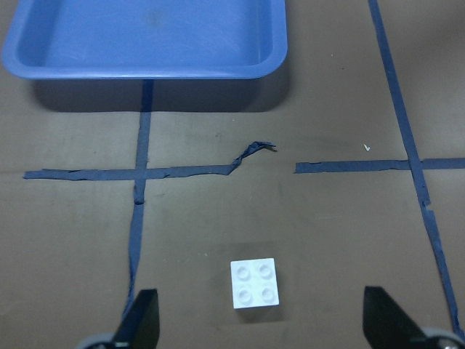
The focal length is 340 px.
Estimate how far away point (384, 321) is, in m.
0.12
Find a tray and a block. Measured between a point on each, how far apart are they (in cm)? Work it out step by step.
Tray: pixel (59, 39), depth ≈ 34.1 cm
Block: pixel (252, 275), depth ≈ 22.7 cm
Difference across the image ≈ 28.1 cm
Depth difference = 34.1 − 22.7 = 11.4 cm
Distance = √(difference across the image² + depth difference²) = √(28.1² + 11.4²) = 30.3 cm
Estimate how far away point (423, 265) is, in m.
0.25
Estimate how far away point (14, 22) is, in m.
0.31
